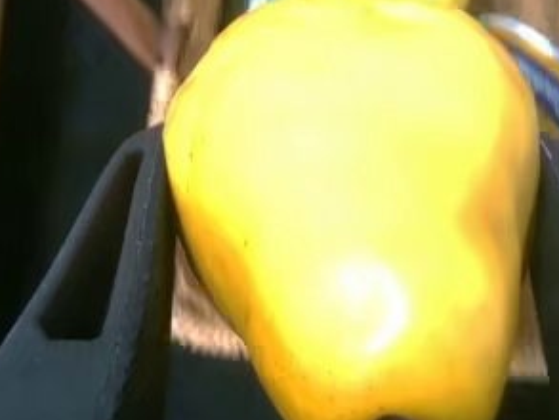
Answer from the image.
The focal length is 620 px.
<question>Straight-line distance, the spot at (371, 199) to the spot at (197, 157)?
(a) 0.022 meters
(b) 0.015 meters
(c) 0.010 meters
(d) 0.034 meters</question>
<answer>(d)</answer>
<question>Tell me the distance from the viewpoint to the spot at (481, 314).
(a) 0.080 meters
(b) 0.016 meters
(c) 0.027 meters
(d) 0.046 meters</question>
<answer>(a)</answer>
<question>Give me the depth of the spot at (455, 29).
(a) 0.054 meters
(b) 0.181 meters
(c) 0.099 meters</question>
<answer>(c)</answer>
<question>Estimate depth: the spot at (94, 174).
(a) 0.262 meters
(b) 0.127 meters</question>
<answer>(a)</answer>
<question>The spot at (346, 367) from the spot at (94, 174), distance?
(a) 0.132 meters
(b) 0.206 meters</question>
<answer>(b)</answer>
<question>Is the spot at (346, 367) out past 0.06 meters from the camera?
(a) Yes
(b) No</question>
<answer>(a)</answer>
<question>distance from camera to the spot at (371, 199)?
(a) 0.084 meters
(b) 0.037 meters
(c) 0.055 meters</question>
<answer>(a)</answer>
